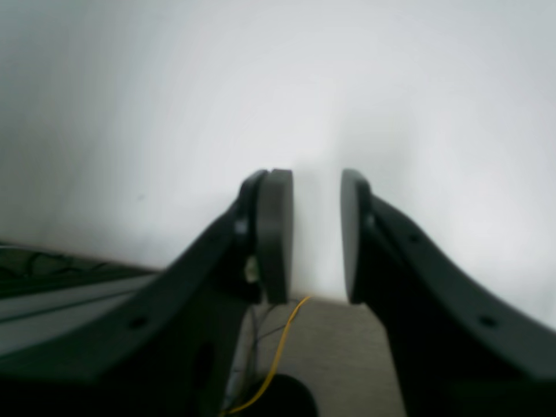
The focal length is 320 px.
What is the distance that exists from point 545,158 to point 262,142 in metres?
0.166

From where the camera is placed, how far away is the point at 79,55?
20.6 centimetres

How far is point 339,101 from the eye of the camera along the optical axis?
184 millimetres

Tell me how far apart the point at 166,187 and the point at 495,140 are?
194 millimetres

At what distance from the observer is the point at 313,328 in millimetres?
832

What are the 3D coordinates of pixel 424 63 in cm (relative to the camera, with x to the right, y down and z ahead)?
(8.8, -8.7, 18.1)

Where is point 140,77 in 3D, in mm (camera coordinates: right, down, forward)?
(-81, -78, 199)

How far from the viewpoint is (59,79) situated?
205 millimetres

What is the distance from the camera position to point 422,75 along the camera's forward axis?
18.1 centimetres

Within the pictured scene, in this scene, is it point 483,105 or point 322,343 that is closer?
point 483,105

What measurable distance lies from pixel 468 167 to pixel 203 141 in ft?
0.509

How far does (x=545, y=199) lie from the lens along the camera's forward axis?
0.166 m

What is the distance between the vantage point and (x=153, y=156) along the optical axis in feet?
0.636

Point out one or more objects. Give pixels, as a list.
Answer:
- thin yellow wire (277, 354)

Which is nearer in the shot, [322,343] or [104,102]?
[104,102]

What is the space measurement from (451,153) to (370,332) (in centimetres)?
74.2

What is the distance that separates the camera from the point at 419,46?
18.2 centimetres
